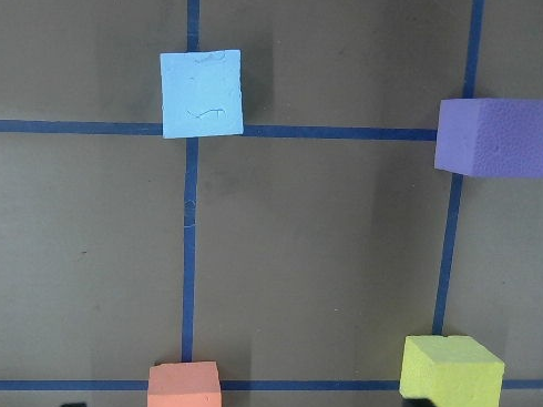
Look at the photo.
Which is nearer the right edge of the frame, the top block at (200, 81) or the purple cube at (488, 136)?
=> The purple cube
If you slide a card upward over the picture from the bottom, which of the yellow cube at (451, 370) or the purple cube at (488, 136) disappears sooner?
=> The yellow cube
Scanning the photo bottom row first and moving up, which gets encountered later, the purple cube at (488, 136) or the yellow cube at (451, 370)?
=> The purple cube
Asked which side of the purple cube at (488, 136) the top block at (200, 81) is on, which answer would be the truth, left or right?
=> Left
